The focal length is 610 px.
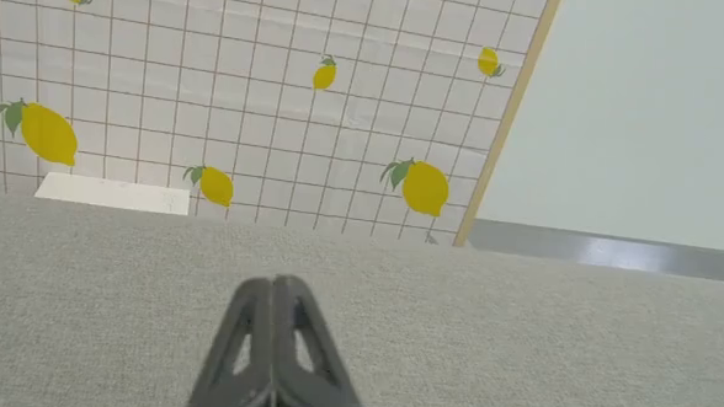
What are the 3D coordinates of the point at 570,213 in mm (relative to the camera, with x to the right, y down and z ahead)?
(419, 23, 1327)

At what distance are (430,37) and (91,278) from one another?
2.294 ft

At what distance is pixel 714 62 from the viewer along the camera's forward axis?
48.58 inches

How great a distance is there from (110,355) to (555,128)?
3.577ft

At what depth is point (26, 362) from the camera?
0.815 feet

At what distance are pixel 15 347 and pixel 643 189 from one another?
1303 millimetres

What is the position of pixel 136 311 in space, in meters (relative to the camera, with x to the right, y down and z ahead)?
(-0.119, 0.057, 0.302)

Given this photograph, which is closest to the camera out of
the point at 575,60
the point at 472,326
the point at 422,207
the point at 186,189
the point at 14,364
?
the point at 14,364

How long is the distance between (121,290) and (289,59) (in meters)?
0.62

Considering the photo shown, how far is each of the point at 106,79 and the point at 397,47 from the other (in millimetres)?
420

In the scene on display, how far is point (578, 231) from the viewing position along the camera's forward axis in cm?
135.4

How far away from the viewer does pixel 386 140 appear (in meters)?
0.97

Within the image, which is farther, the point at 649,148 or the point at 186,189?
the point at 649,148

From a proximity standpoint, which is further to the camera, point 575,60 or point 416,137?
point 575,60

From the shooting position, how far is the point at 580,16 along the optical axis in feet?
3.71

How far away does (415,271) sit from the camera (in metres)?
0.43

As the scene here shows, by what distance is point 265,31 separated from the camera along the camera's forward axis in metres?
0.85

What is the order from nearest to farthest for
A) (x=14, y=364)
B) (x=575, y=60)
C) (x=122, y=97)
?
(x=14, y=364) < (x=122, y=97) < (x=575, y=60)

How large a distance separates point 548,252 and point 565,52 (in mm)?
430

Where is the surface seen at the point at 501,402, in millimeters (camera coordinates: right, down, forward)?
(70, 101, 312)

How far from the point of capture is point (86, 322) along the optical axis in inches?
11.13

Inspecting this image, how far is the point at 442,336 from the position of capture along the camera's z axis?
35.5 centimetres

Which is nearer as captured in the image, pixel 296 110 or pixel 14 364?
pixel 14 364
